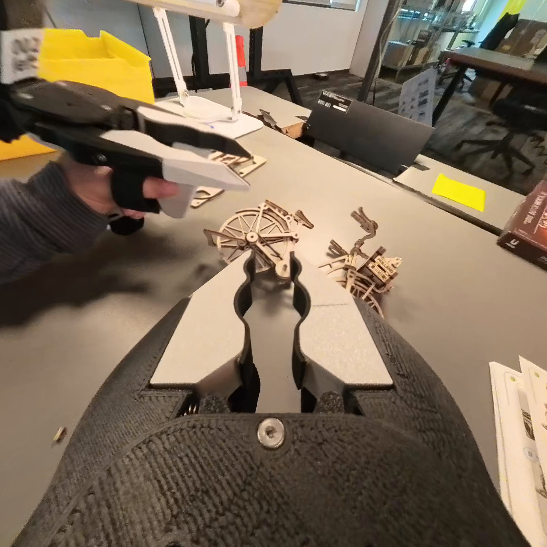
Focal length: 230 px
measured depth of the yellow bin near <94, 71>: 30.3 cm
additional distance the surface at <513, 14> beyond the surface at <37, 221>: 343.9 cm
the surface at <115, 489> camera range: 4.3 cm
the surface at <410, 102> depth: 185.3 cm
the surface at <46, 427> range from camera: 14.2 cm
